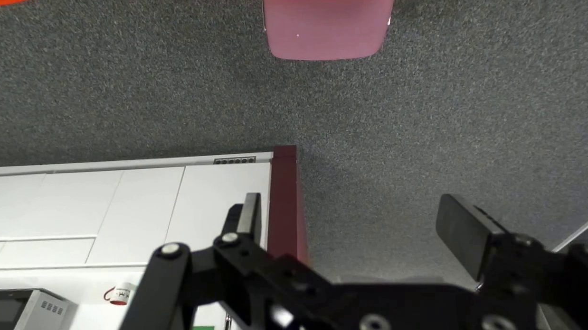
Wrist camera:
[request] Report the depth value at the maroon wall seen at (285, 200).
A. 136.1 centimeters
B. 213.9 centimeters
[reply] B
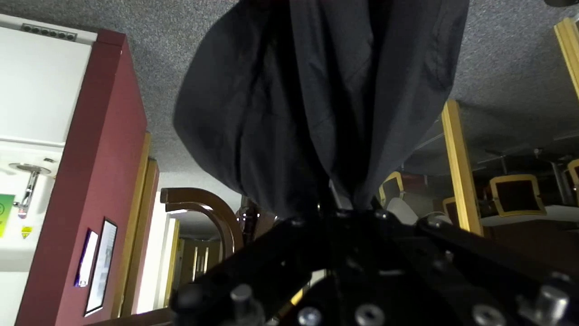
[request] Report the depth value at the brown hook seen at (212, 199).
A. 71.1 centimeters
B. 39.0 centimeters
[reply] B
